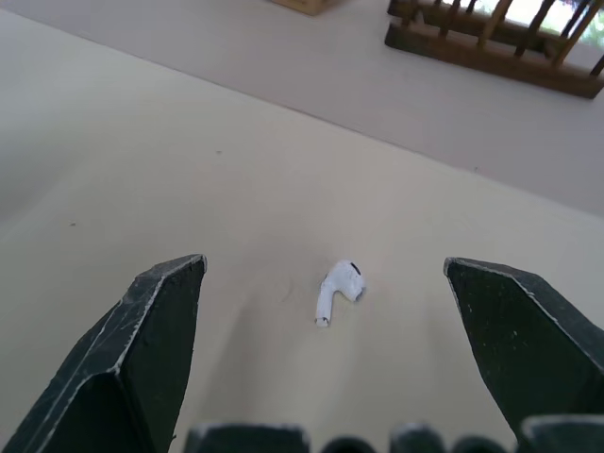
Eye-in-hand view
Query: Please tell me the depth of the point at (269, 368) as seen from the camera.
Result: 0.12 m
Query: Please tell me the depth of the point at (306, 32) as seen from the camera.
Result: 0.32 m
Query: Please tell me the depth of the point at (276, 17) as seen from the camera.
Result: 0.33 m
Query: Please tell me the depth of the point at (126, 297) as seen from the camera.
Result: 0.07 m
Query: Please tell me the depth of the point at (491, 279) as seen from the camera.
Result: 0.08 m
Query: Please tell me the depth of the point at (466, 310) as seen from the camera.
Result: 0.09 m
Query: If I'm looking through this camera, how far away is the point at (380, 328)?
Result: 0.14 m
